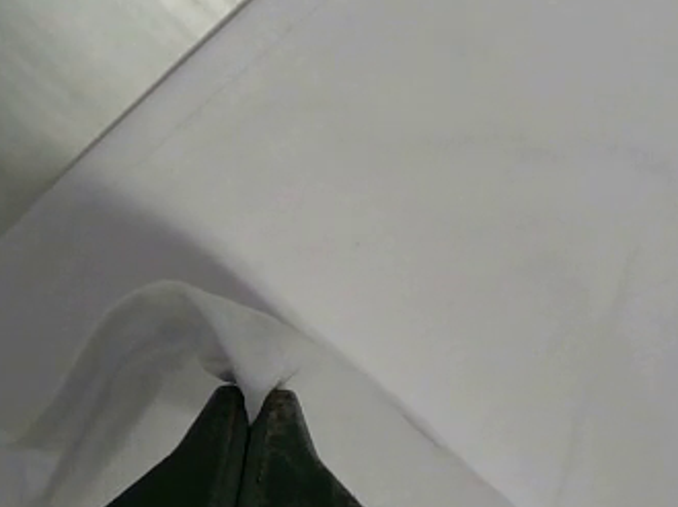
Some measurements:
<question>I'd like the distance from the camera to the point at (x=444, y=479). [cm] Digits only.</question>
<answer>27.2</answer>
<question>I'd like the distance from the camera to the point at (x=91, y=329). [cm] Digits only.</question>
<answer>19.3</answer>
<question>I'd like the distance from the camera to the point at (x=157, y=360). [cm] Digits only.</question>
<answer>20.4</answer>
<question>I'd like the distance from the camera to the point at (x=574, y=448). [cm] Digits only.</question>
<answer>29.2</answer>
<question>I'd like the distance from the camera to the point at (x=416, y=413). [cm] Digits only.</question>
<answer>25.2</answer>
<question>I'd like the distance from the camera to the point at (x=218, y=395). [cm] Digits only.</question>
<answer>13.6</answer>
